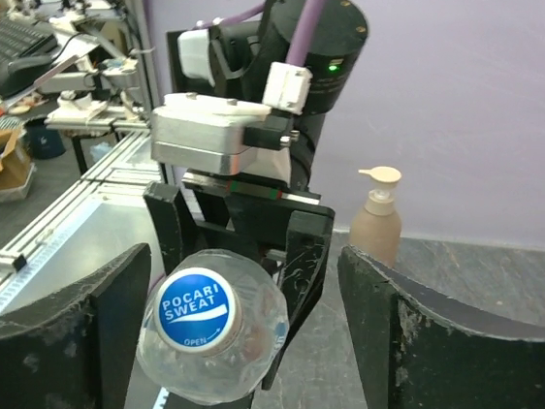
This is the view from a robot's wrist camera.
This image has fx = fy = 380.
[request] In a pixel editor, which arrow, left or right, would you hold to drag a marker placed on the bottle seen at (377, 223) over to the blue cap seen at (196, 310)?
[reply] Left.
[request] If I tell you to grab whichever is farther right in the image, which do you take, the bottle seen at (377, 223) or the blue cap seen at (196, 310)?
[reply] The bottle.
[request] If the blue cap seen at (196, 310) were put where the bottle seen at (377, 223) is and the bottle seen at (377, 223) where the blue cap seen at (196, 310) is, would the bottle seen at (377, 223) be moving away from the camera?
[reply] No.
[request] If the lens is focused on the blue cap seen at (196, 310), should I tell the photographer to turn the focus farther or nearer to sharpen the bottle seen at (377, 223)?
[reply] Farther.
